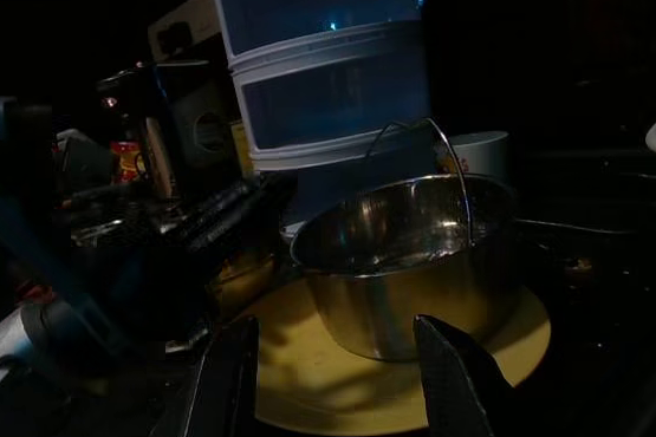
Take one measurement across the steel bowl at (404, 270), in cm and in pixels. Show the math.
Physical size ~ 12.4 cm
Endpoints: (313, 295), (513, 241)
Size in pixels = sqrt((513 - 313)**2 + (295 - 241)**2) = 207 px
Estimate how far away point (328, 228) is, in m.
0.376
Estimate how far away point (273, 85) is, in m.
0.529
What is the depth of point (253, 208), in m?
0.247
